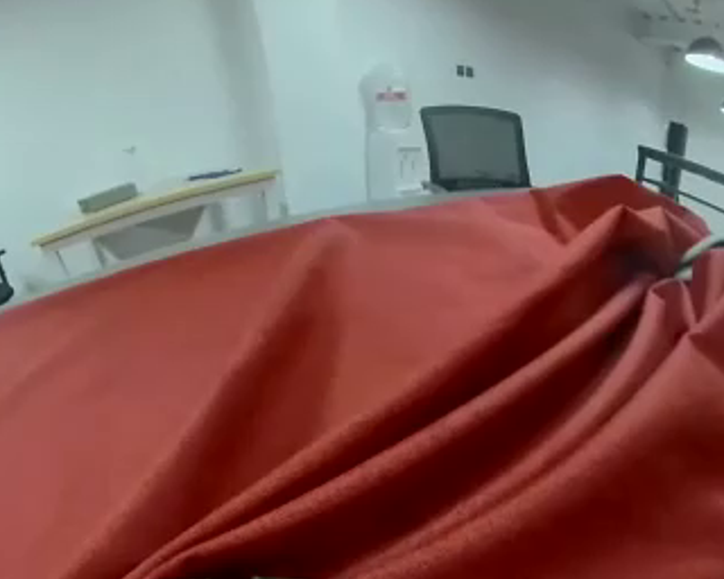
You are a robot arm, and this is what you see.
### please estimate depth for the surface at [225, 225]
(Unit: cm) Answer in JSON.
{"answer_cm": 228.0}

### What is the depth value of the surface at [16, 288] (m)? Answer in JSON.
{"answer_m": 1.506}

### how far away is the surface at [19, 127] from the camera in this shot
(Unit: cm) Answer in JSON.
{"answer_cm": 132.9}

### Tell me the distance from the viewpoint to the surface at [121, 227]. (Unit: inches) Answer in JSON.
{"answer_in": 43.8}

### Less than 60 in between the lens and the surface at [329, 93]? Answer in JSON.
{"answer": false}

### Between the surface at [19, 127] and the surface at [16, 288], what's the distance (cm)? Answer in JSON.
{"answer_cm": 100.5}

